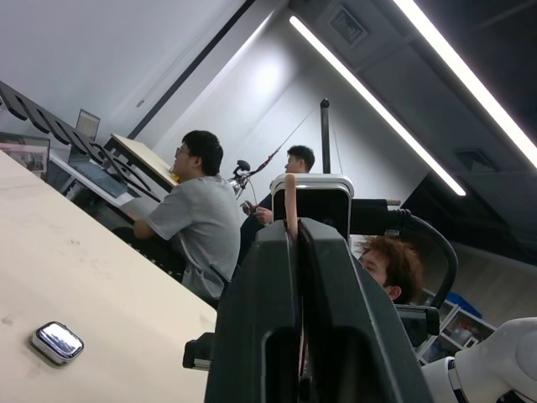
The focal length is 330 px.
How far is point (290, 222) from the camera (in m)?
0.091
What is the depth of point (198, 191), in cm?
132.0
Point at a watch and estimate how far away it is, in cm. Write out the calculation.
Location: (57, 342)
Opposite edges: (39, 327), (75, 358)
Size in the image = sqrt((75 - 39)**2 + (358 - 327)**2) = 48 px
Real size ~ 3.8 cm
Distance from the camera = focal length * real size / size in the image = 330 * 3.8 / 48 = 26.1 cm
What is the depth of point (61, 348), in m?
0.264
